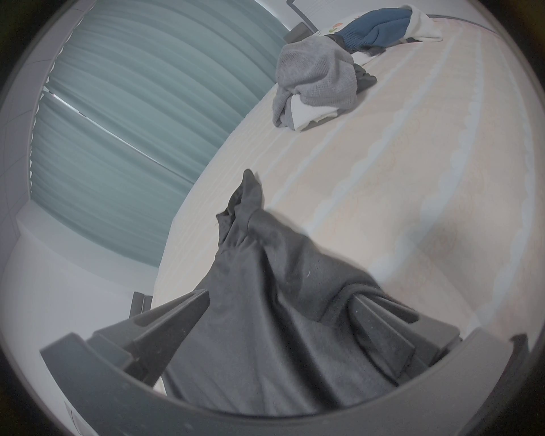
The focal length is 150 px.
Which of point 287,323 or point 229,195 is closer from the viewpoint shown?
point 287,323

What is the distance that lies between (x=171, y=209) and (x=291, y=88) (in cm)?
168.0

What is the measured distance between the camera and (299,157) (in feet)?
0.681

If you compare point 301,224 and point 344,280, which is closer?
point 344,280

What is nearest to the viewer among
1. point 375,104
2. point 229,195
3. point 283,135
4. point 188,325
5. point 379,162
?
point 188,325

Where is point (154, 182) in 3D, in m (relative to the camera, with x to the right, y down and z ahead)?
(-1.174, -0.355, 1.202)

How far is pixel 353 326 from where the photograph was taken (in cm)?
7.4

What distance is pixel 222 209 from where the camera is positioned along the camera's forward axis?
335mm

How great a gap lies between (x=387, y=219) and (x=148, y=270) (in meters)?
2.762

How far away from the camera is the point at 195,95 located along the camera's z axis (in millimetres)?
895

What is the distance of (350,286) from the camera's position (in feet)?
0.270

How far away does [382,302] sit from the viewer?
0.061 m

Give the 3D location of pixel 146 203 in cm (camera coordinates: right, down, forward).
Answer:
(-136.4, -16.4, 128.1)

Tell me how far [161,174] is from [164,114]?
1.832ft

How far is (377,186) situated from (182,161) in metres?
1.520

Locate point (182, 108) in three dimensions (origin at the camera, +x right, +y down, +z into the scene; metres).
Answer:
(-0.745, -0.916, 0.920)

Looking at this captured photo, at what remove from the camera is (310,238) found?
5.40 inches

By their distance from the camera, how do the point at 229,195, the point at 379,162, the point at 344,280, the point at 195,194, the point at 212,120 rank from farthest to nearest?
the point at 212,120, the point at 195,194, the point at 229,195, the point at 379,162, the point at 344,280

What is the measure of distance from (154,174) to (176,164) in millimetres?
260

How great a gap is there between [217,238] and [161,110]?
1369 millimetres

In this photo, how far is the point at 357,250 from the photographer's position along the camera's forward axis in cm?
10.2

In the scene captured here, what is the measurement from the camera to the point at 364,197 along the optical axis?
0.377ft

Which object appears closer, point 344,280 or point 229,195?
point 344,280
